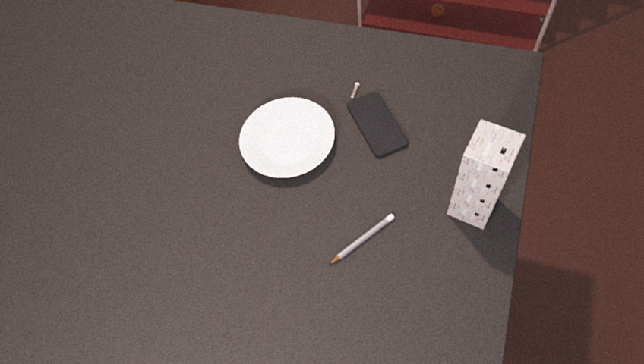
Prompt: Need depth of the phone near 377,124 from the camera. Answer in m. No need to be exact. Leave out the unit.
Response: 0.98

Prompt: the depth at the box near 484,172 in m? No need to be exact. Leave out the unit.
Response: 0.71

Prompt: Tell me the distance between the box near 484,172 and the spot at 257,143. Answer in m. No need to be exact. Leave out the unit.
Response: 0.46

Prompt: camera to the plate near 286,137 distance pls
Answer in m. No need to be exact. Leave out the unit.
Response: 0.99

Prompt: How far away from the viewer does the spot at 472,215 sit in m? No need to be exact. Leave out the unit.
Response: 0.83

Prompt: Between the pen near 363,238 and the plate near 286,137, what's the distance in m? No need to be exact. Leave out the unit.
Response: 0.27

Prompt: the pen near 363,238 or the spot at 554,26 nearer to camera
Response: pen near 363,238

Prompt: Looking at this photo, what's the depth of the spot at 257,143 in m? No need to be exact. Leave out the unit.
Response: 0.99

